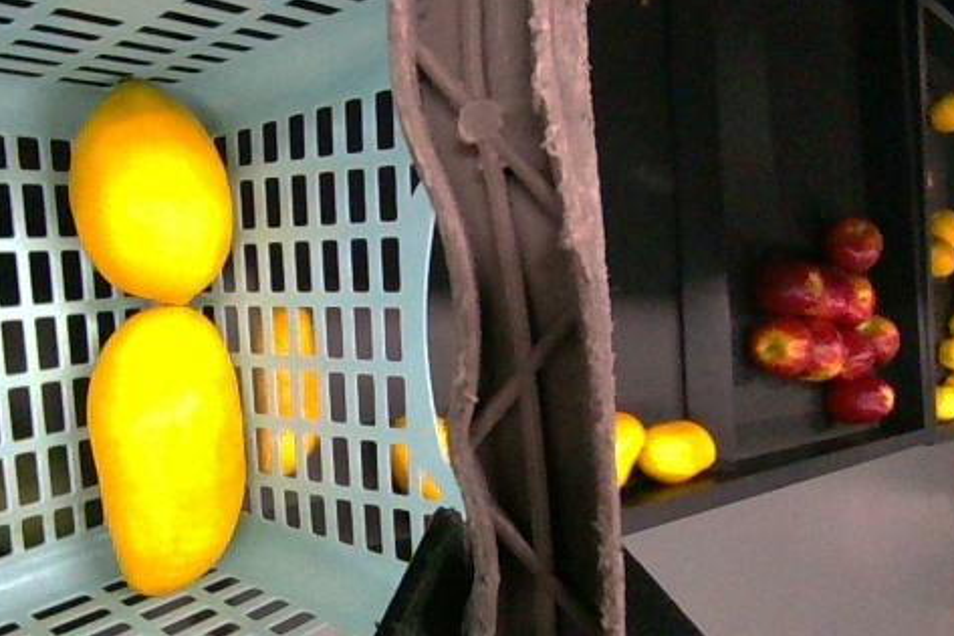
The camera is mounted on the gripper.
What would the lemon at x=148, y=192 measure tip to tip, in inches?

3.2 inches or so.

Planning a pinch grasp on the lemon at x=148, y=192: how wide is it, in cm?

Probably around 5.8 centimetres.

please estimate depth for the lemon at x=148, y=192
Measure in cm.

Somewhere near 28.4 centimetres.

